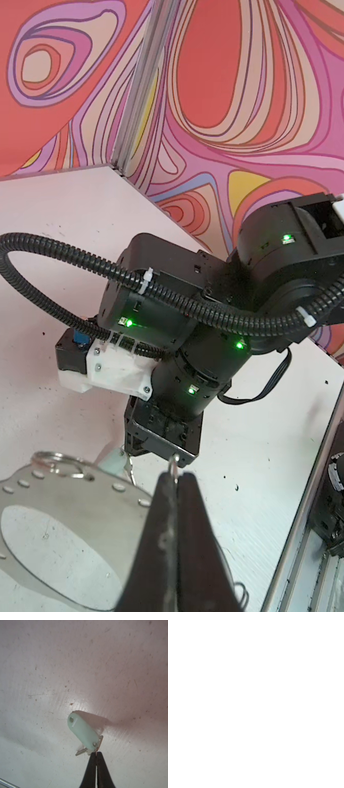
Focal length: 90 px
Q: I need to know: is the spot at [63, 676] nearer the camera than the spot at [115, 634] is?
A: Nope
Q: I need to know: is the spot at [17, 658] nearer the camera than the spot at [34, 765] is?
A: Yep
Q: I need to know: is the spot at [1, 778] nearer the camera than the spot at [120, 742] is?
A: Nope
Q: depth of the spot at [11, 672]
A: 12.3 cm
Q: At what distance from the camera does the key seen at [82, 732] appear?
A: 10.9 cm
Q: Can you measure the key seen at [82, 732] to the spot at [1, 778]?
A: 23.4 cm
